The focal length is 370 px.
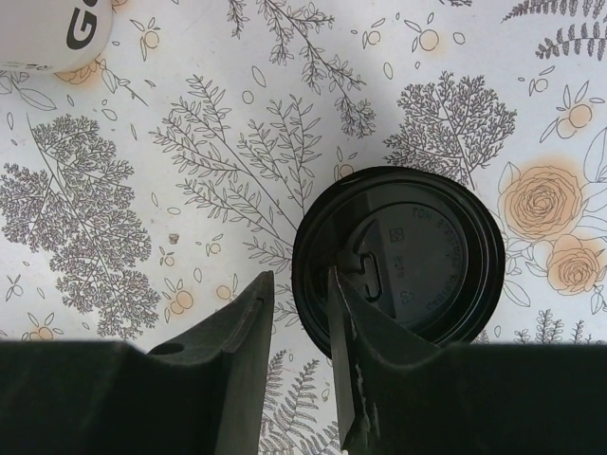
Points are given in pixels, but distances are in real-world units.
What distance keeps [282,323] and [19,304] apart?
0.536ft

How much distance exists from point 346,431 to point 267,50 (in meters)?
0.17

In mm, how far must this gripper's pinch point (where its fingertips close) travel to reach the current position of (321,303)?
33

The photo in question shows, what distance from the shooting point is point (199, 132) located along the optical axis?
7.61 inches

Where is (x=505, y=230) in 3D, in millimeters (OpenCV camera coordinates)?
(105, 0, 193)

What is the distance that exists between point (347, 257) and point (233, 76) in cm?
10.6

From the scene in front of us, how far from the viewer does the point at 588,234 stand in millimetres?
190

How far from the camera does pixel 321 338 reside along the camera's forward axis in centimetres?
17.3

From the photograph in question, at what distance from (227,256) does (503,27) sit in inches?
6.98

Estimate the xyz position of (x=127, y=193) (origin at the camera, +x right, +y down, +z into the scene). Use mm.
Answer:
(-97, -21, 204)

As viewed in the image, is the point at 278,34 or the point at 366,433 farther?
the point at 278,34

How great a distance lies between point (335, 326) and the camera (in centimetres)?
11.5

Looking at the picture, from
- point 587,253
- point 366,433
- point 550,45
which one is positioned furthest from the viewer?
point 587,253

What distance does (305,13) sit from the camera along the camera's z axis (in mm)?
176

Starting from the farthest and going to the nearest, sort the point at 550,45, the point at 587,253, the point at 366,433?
the point at 587,253 > the point at 550,45 > the point at 366,433

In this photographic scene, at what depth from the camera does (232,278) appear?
0.21 metres

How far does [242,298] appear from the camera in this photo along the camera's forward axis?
11.3cm

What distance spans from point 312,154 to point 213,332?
125mm

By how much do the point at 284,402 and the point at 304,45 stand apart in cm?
20.2

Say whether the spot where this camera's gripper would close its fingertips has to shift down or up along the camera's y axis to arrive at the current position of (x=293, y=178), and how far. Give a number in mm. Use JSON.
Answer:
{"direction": "up", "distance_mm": 47}

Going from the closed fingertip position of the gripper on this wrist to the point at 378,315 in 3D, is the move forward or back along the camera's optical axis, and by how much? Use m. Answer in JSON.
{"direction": "back", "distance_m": 0.051}

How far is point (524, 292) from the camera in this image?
20.0cm

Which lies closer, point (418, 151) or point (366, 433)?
point (366, 433)

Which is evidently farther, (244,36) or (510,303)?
(510,303)

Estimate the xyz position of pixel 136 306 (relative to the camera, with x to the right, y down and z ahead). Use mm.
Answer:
(-100, 45, 221)

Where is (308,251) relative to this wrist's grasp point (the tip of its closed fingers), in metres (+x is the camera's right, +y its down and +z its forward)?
(0.004, -0.010, 0.026)

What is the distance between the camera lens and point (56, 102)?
0.641 feet
